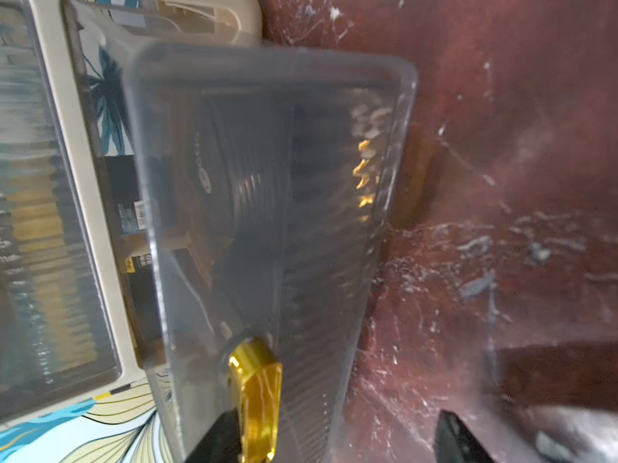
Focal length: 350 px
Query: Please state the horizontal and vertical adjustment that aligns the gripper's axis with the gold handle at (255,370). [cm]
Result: 2.1 cm to the left, then 1.7 cm up
